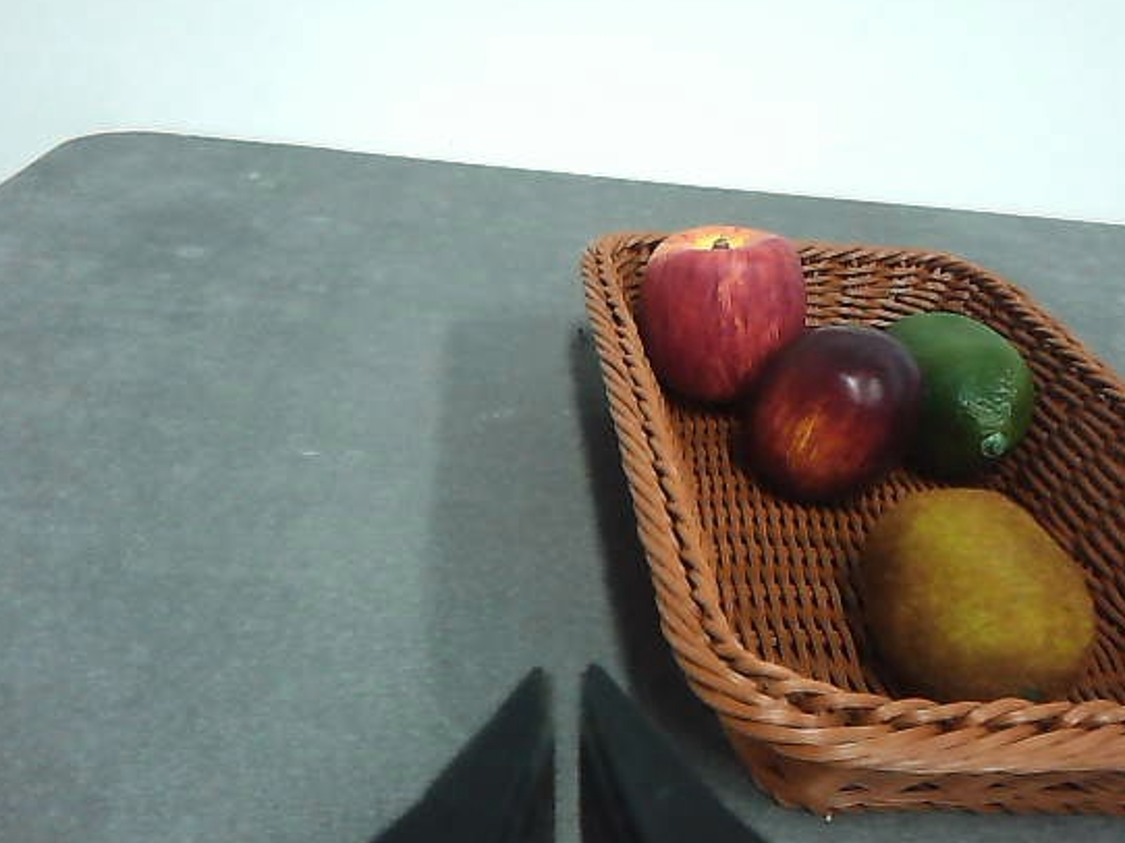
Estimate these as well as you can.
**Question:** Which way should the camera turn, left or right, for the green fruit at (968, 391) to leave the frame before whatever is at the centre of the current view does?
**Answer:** left

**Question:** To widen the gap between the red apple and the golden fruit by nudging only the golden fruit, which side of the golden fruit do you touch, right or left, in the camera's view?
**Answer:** left

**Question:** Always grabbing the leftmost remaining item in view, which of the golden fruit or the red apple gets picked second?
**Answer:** the golden fruit

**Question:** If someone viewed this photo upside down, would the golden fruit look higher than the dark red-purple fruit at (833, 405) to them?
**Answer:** yes

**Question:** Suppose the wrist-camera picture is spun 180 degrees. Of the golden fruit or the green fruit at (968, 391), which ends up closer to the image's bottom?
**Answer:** the green fruit

